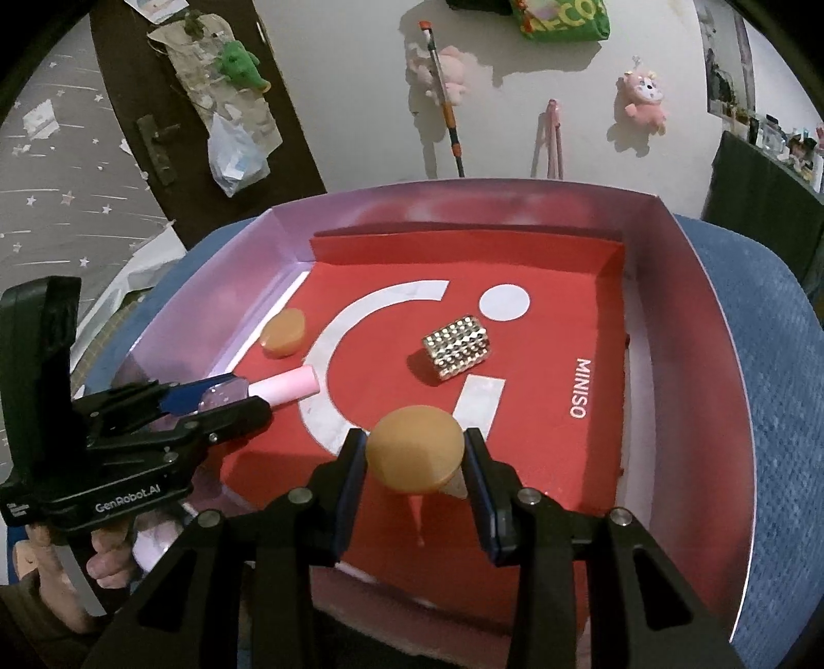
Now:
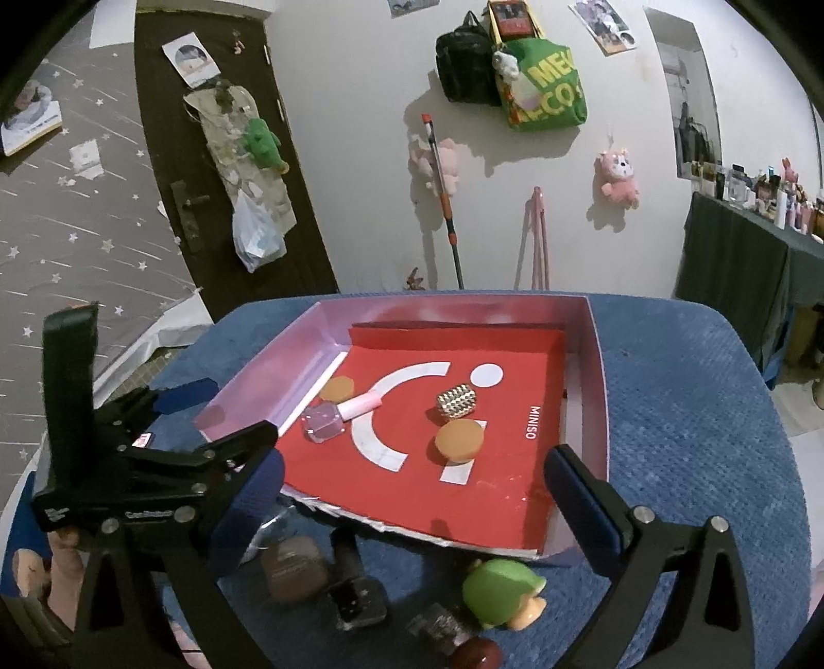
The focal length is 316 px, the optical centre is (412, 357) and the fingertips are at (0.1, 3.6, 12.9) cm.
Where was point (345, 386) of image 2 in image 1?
[293, 323]
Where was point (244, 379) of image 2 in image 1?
[168, 319]
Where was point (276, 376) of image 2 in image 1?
[227, 310]
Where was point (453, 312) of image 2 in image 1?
[456, 210]
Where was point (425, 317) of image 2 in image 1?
[415, 217]
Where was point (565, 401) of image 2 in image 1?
[628, 353]
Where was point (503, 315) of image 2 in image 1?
[529, 214]
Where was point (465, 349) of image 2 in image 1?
[472, 262]
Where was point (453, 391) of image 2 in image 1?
[452, 328]
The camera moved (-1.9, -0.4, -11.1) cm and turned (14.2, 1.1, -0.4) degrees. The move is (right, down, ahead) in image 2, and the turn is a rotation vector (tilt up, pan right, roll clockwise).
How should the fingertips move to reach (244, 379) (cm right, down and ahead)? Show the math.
Match in image 1: (168, 319)
Lens distortion: too large to triangulate
Depth by eye ≈ 29.4 cm
Right of the camera ≈ -17.4 cm
Down from the camera ≈ 2.3 cm
Offset = (right, down, depth) − fingertips = (-17.4, 2.3, 29.4) − (0.1, 3.6, 12.9) = (-17.5, -1.3, 16.5) cm
Would closing now pinch that exact spot? no
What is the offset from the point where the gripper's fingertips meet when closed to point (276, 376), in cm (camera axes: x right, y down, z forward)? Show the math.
Match in image 1: (227, 310)
Lens distortion: too large to triangulate
Depth by eye ≈ 33.5 cm
Right of the camera ≈ -15.4 cm
Down from the camera ≈ 2.2 cm
Offset = (right, down, depth) − fingertips = (-15.4, 2.2, 33.5) − (0.1, 3.6, 12.9) = (-15.5, -1.4, 20.6) cm
Would closing now pinch that exact spot? no
